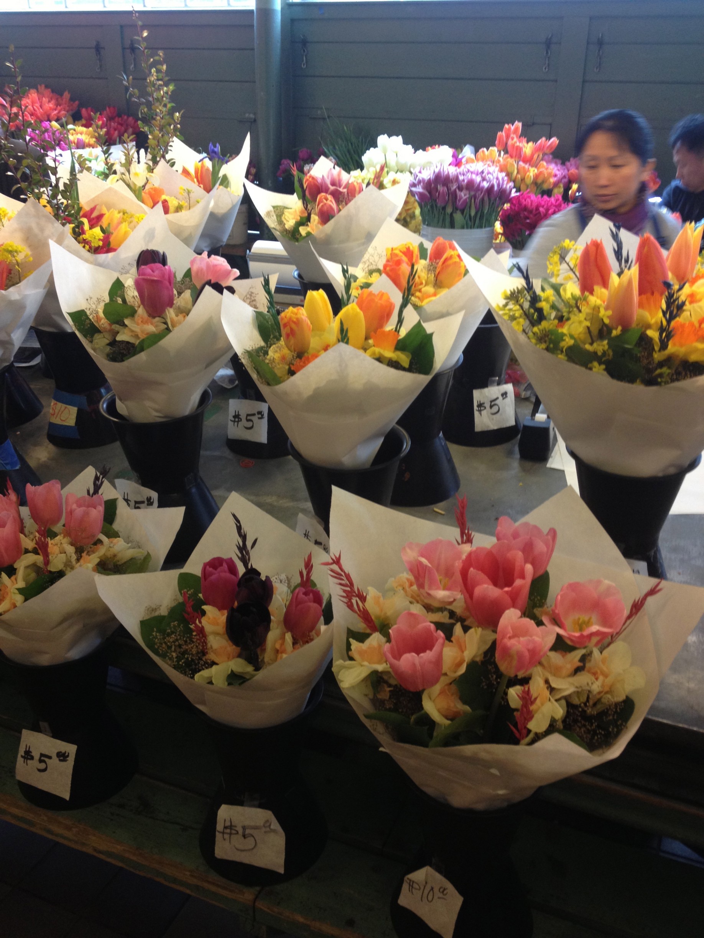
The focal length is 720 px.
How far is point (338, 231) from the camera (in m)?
1.678
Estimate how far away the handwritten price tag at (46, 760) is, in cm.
113.6
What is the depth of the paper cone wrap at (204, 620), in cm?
87.8
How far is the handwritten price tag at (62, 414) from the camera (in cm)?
169.9
